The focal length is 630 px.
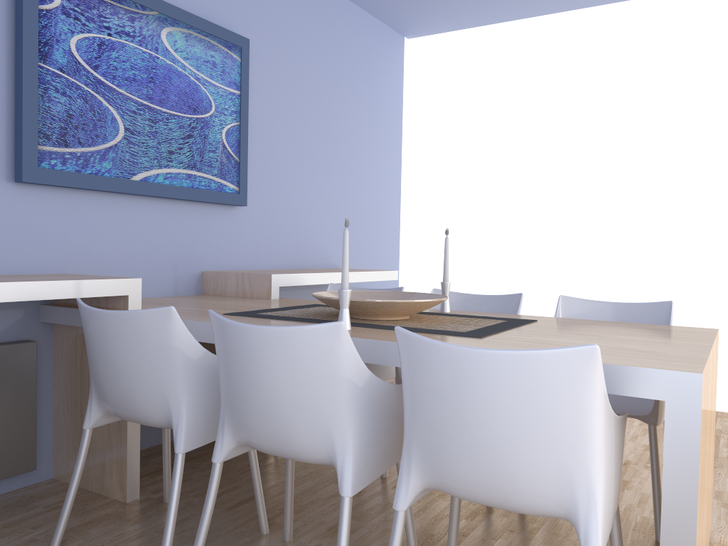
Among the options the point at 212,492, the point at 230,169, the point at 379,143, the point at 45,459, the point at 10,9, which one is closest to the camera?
the point at 212,492

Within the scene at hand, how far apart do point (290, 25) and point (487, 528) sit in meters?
3.02

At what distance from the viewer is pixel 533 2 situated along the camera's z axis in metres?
4.33

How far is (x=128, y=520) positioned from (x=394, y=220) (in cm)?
329

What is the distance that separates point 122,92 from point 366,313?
1.52 meters

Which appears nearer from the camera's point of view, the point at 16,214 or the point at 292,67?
the point at 16,214

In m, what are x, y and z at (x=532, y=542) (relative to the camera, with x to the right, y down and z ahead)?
(0.56, 0.90, 2.10)

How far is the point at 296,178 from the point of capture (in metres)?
3.93

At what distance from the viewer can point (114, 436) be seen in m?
2.39

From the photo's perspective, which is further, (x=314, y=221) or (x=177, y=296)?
(x=314, y=221)

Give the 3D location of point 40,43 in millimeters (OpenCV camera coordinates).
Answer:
(-1238, -878, 2415)

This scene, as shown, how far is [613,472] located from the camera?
1.33m

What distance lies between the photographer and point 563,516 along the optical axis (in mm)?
1282

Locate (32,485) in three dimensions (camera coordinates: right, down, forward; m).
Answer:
(-1.32, 0.85, 2.50)

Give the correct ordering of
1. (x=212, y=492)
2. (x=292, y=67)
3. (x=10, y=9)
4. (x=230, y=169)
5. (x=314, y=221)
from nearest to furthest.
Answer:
(x=212, y=492) < (x=10, y=9) < (x=230, y=169) < (x=292, y=67) < (x=314, y=221)

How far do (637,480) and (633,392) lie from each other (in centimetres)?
159

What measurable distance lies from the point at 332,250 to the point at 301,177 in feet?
1.91

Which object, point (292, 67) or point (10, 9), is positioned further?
point (292, 67)

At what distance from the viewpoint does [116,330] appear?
1.83 metres

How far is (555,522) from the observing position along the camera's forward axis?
2.26 metres

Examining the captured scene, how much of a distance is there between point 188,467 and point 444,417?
1.79 m

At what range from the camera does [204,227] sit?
327cm

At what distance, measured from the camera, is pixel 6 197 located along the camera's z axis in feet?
7.85
